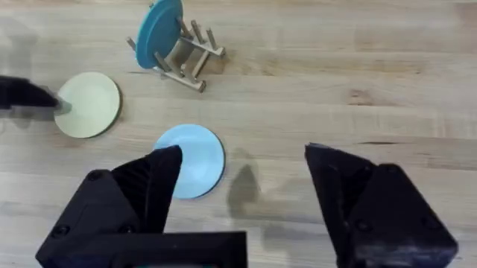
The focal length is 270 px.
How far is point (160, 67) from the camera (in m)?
0.436
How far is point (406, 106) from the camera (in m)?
0.414
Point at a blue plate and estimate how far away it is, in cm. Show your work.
Pixel: (189, 161)
Edge pixels: (179, 125), (206, 193)
Size in pixels = sqrt((206 - 179)^2 + (193 - 125)^2) = 73 px
Real size: about 11.5 cm
Distance = focal length * real size / size in pixels = 270 * 11.5 / 73 = 42.5 cm
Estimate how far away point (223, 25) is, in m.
0.473
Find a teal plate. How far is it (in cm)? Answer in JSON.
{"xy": [159, 31], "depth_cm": 37.8}
